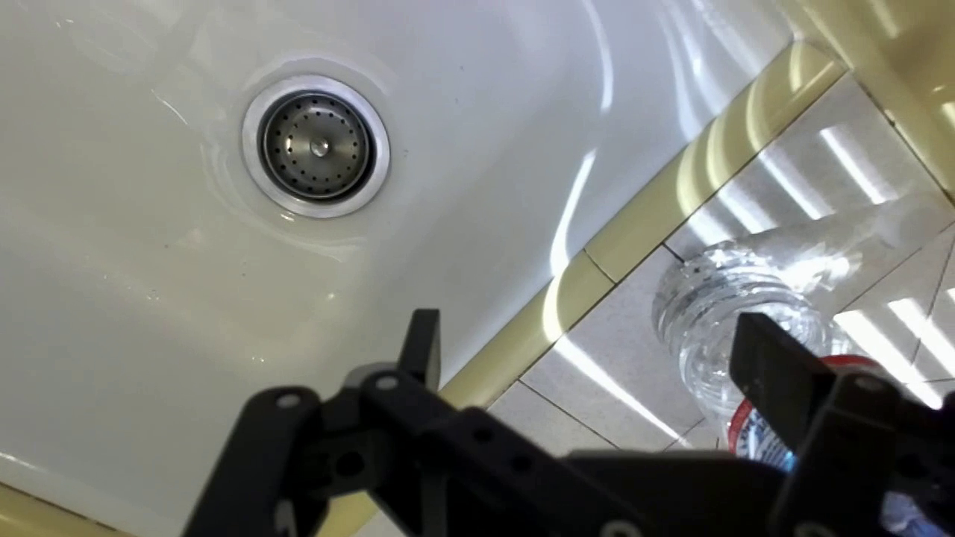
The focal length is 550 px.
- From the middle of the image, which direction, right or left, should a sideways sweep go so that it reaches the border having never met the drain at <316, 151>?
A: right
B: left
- A: right
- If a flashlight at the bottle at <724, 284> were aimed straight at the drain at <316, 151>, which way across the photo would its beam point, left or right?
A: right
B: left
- B: left
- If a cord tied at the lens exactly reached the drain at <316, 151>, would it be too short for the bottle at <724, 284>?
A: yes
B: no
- B: no
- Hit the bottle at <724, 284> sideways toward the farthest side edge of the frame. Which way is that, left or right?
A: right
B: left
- B: left
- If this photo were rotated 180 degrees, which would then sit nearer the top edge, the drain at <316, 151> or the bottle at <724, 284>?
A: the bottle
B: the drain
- A: the bottle
